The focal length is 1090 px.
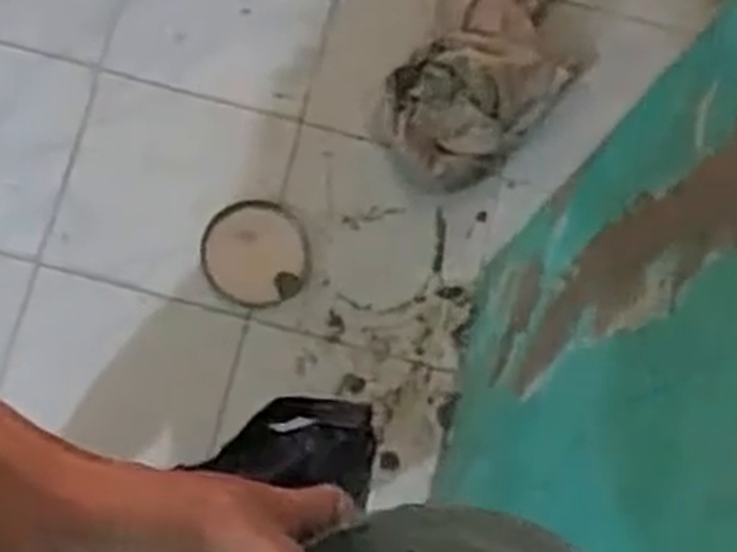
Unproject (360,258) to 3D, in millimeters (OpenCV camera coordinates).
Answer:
(-13, -23, 1489)

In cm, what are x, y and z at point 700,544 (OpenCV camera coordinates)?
(17.9, 14.7, 60.3)

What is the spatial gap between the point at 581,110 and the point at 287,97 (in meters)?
0.47

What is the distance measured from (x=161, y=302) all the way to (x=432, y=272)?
14.61 inches

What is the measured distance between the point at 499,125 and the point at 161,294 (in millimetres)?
512

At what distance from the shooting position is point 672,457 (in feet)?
2.19

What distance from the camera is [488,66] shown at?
151.8 cm

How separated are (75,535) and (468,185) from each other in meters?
1.23

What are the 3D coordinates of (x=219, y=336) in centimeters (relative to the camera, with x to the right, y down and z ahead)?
(-20.1, 8.2, 144.9)

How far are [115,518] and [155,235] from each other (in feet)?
3.75

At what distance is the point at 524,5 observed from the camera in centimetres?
158.3

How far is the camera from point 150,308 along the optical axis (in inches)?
56.99

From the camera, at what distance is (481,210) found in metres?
1.57

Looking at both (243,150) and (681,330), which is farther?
(243,150)

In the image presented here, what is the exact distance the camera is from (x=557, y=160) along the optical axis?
167.5 cm

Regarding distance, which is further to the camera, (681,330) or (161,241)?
(161,241)

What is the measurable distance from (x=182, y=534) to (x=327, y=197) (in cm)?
117.8

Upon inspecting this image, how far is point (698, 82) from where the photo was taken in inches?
34.50

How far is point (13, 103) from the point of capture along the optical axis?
58.42 inches

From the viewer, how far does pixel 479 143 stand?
1510 millimetres
